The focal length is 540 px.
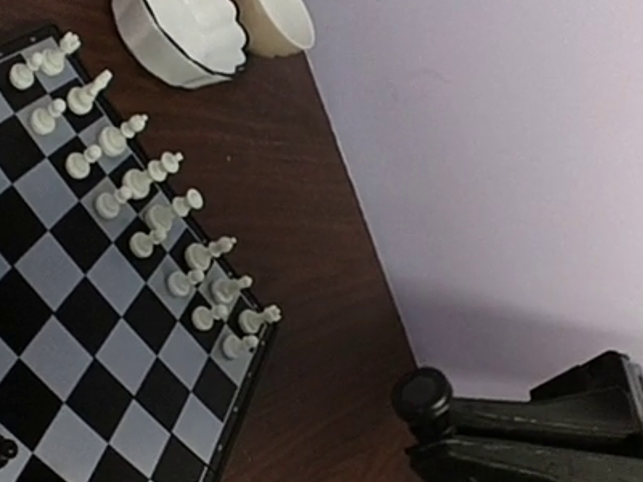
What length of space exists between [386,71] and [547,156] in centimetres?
25.2

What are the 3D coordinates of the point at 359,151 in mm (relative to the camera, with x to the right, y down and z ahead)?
(52, -125, 748)

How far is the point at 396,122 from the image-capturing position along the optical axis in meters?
0.722

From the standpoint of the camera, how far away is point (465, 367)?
685 mm

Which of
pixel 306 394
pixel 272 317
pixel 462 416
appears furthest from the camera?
pixel 306 394

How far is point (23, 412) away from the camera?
0.216 m

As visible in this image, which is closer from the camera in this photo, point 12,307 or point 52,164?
point 12,307

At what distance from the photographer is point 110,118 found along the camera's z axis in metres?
0.335

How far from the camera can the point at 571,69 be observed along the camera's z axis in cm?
60.9

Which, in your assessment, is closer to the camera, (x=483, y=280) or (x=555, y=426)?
(x=555, y=426)

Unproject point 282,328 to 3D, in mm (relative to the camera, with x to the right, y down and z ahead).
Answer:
(-33, 72, 444)

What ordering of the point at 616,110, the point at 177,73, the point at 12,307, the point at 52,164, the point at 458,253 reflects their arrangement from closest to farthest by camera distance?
1. the point at 12,307
2. the point at 52,164
3. the point at 177,73
4. the point at 616,110
5. the point at 458,253

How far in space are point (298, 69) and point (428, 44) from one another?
0.604 feet

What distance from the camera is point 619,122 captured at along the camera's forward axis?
58.4cm

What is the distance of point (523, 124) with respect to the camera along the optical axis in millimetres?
642

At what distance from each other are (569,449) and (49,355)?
230 millimetres

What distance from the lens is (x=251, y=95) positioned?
1.786 ft

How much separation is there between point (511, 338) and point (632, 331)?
15.7 centimetres

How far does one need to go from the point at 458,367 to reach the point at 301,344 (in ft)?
1.027

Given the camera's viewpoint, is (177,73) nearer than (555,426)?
No

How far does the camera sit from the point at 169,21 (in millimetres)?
447

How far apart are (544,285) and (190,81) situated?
47.9cm

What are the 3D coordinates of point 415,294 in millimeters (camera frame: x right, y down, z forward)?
(126, 72, 715)
